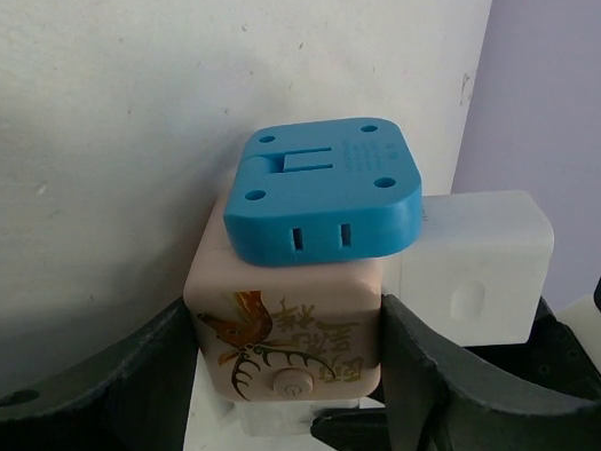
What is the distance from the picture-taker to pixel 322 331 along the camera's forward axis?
130 mm

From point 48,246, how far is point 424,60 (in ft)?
1.203

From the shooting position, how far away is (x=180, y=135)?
146 millimetres

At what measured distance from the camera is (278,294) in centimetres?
12.5

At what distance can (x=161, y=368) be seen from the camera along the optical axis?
10.7cm

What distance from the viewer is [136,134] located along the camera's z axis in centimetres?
13.1

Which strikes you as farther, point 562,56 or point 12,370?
point 562,56

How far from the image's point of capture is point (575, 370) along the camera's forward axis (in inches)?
7.69

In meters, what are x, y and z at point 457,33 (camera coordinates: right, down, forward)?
(0.180, -0.220, 0.504)

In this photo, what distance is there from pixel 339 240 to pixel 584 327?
0.550ft

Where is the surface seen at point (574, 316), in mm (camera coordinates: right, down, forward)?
(140, 47, 221)

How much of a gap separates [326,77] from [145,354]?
175 mm

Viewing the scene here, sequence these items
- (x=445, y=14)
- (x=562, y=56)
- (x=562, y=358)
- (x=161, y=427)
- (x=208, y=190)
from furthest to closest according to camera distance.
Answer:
(x=562, y=56) → (x=445, y=14) → (x=562, y=358) → (x=208, y=190) → (x=161, y=427)

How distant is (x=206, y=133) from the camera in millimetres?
157

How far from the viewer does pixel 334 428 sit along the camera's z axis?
0.609 ft

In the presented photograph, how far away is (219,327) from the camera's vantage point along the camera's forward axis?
131 millimetres

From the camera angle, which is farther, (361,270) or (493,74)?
(493,74)

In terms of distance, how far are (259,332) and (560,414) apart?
0.319 ft

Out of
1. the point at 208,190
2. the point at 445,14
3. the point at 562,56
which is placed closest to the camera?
the point at 208,190

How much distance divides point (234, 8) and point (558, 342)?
204 mm

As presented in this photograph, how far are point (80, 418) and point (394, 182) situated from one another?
0.302ft

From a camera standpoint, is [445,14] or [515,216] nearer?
[515,216]

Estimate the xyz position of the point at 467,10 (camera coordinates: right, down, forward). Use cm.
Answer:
(20.0, -25.6, 52.3)
